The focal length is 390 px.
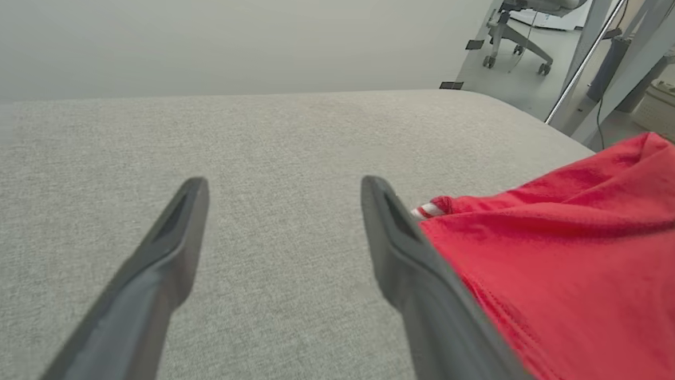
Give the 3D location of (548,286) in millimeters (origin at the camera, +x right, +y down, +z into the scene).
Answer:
(133, 61, 276)

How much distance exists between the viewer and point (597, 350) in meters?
0.246

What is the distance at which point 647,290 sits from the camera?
277 mm

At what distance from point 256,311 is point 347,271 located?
6.6 cm

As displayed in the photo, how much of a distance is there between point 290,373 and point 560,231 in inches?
8.71

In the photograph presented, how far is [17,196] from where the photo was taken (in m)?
0.215

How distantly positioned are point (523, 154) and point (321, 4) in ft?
1.253

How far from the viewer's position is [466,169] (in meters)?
0.403

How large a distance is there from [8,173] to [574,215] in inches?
15.65

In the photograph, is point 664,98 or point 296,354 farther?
point 664,98

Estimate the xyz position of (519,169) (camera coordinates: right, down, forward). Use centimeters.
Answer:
(18.5, -2.3, 43.8)

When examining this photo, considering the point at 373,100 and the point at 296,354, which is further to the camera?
the point at 373,100

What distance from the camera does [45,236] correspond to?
0.656 ft

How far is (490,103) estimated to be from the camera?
631mm

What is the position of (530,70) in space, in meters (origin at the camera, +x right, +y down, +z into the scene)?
(1.123, -0.707, 2.447)

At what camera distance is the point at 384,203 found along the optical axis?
102mm

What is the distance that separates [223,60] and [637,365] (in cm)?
59.4

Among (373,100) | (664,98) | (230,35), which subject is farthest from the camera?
(664,98)

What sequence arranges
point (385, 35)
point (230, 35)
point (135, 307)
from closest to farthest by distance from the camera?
point (135, 307) → point (230, 35) → point (385, 35)

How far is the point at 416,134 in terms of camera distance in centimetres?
44.1

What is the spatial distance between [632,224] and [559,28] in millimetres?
3466

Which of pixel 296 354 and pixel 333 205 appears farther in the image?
pixel 333 205

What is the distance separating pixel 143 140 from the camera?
0.297 m
